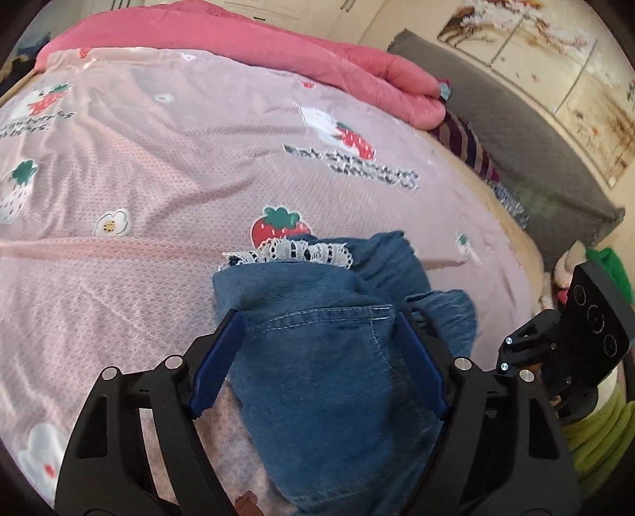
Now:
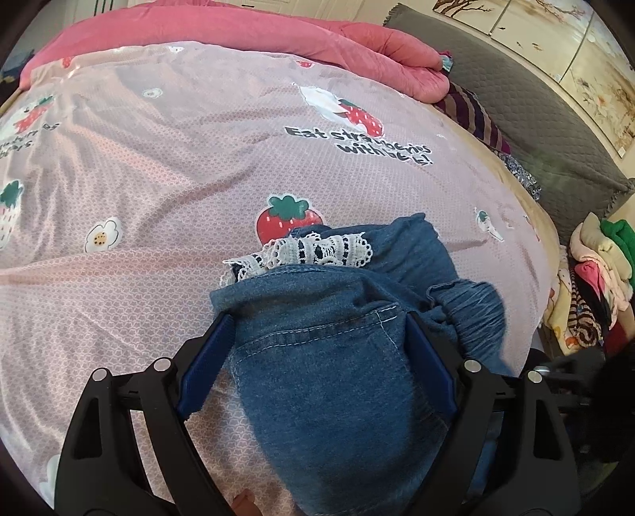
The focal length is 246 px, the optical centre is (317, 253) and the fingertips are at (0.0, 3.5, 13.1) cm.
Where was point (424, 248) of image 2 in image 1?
[399, 261]
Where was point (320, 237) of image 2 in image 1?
[307, 244]
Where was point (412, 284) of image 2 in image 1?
[389, 291]
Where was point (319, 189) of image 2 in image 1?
[310, 204]
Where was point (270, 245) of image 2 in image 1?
[267, 243]
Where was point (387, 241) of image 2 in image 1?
[366, 252]
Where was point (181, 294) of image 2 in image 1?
[181, 283]
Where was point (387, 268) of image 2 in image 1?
[365, 276]
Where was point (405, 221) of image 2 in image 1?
[383, 236]
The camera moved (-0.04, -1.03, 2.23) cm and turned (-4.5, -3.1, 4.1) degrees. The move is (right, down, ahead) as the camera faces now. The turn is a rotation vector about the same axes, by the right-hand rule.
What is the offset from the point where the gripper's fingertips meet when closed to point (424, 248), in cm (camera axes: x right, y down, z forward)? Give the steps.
Match in image 1: (399, 261)
Lens distortion: small
Without the rotation = (399, 261) rotated by (4.5, 3.1, -4.1) degrees = (414, 235)
Parallax in y = 235 - 248 = -13 px
Pixels from centre = 235 - 253 = -18 px
Depth = (focal length · move down - pixels from centre · move ahead) / parallax = (246 · (-1.03) - (-18) · 2.23) / (-13) = (-253.38 - (-40.14)) / (-13) = -213.24 / (-13) = 16.4 cm
Right of the camera ≈ 7.6 cm
Down from the camera ≈ -0.4 cm
Offset = (right, down, depth) - fingertips = (7.6, -0.4, 16.4) - (0.0, 3.5, 13.1) = (7.6, -3.9, 3.3) cm
Between the fingers? no
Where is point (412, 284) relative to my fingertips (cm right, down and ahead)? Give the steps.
Match in image 1: (389, 291)
Lens distortion: small
Without the rotation = (389, 291) rotated by (4.5, 3.1, -4.1) degrees = (405, 266)
Parallax in y = 266 - 284 = -18 px
Pixels from centre = 266 - 253 = 13 px
Depth = (focal length · move down - pixels from centre · move ahead) / parallax = (246 · (-1.03) - 13 · 2.23) / (-18) = (-253.38 - 28.99) / (-18) = -282.37 / (-18) = 15.7 cm
Right of the camera ≈ 6.4 cm
Down from the camera ≈ 2.1 cm
Offset = (right, down, depth) - fingertips = (6.4, 2.1, 15.7) - (0.0, 3.5, 13.1) = (6.4, -1.4, 2.6) cm
Between the fingers? no
